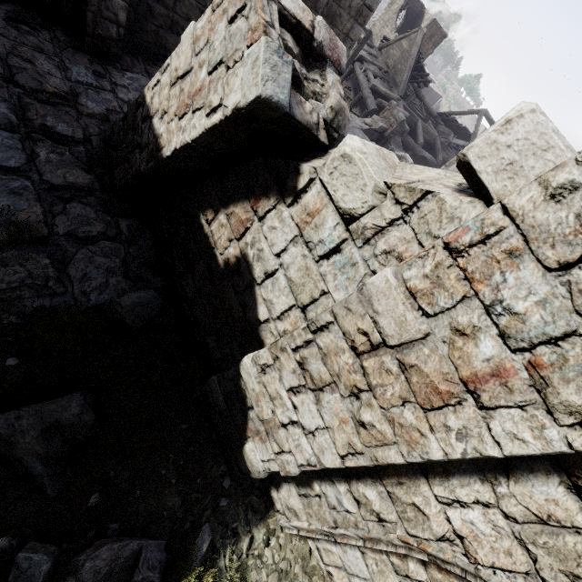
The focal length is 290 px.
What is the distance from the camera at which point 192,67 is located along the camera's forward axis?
3.21 meters

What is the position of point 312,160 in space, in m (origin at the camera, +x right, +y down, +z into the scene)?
(0.22, -1.34, 2.98)

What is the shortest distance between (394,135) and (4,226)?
1741 centimetres

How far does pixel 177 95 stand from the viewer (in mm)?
3453

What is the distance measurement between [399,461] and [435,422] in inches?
19.2

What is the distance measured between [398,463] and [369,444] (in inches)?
9.5

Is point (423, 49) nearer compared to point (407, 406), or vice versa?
point (407, 406)

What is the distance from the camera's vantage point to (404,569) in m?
3.05

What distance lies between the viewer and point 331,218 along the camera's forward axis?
8.80 feet

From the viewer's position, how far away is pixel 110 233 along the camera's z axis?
16.7 ft

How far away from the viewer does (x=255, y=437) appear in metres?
3.52

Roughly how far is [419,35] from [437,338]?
2769cm

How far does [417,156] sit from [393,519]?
23771 mm

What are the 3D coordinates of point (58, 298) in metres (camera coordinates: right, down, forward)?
(-3.36, 0.11, 4.21)

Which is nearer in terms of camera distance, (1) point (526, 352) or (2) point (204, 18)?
(1) point (526, 352)

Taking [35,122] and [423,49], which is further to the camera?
[423,49]

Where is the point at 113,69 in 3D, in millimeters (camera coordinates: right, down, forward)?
(-4274, -5324, 6996)

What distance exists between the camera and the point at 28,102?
209 inches

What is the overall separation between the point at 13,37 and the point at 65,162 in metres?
3.13

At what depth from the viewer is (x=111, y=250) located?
16.3ft

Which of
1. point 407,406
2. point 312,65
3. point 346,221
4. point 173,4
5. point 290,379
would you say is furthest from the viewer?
point 173,4

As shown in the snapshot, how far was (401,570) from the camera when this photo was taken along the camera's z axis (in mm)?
3072

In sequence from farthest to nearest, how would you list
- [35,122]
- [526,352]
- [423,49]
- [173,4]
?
1. [423,49]
2. [173,4]
3. [35,122]
4. [526,352]
